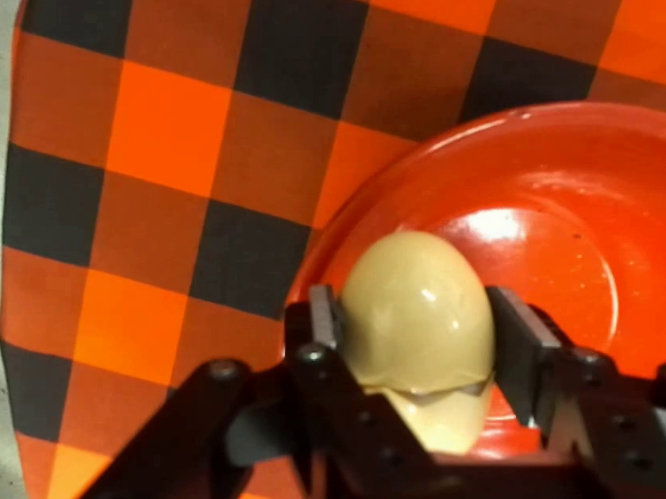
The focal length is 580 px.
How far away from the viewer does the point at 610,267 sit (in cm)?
22.2

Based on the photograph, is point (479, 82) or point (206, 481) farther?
point (479, 82)

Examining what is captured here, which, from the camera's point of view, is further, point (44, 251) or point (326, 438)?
point (44, 251)

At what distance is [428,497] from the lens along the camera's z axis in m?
0.079

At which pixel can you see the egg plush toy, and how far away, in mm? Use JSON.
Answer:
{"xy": [414, 313], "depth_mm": 149}

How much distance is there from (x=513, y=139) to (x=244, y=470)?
0.119 meters

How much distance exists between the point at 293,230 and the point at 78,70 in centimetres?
9.9

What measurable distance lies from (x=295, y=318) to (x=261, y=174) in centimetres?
8.5

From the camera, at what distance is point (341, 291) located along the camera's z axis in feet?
0.537

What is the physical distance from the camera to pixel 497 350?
6.37 inches

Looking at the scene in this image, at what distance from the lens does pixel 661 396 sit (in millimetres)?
122

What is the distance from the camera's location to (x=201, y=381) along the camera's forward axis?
0.373 ft

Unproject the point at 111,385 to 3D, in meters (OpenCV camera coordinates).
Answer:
(-0.094, 0.058, 0.242)

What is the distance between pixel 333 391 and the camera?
112 millimetres

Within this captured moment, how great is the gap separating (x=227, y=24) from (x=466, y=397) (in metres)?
0.149

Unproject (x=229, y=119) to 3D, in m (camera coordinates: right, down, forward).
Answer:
(-0.039, -0.048, 0.216)

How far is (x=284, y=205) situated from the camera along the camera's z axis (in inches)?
8.82

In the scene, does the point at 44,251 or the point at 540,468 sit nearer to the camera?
the point at 540,468
